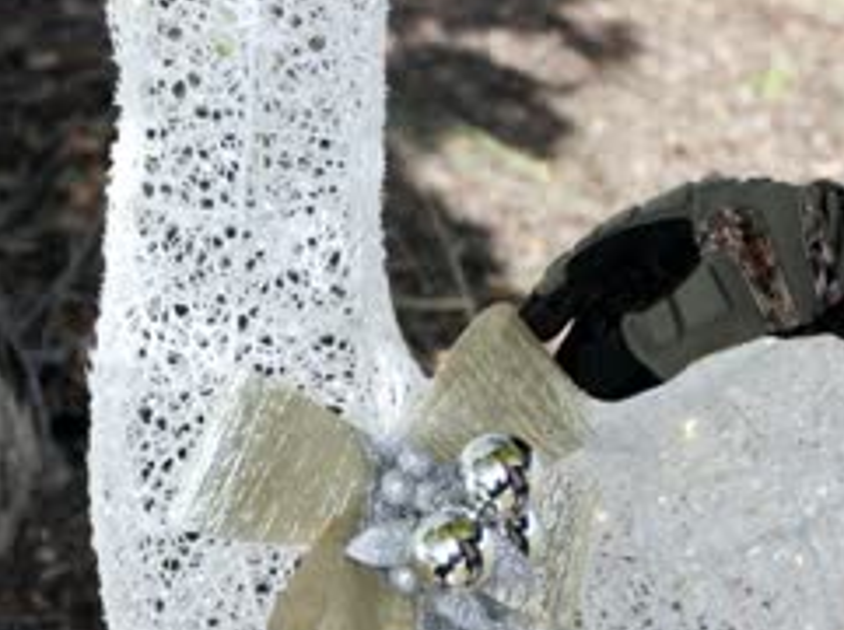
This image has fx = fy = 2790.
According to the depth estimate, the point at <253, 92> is 1.165 metres from the camera.
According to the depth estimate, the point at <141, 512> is 1.199 metres from the camera.
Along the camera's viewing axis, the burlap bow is 1.185 metres out.
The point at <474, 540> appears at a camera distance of 1.187 metres.
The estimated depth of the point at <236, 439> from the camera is 1.167 metres.
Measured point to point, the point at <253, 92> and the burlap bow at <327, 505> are 0.178 metres apart.
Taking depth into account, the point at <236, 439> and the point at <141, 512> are 0.062 metres apart.
